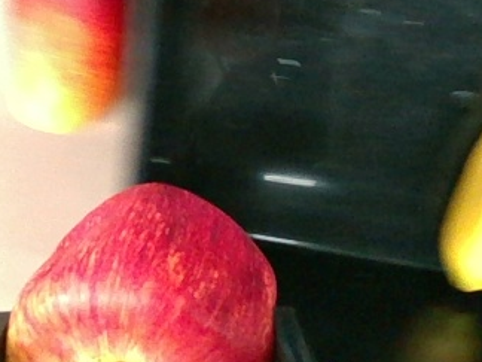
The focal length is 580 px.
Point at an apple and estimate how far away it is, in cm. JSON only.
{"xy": [140, 332], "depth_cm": 13.0}
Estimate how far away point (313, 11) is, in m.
0.30
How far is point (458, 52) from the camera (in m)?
0.30
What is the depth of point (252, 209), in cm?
35.0
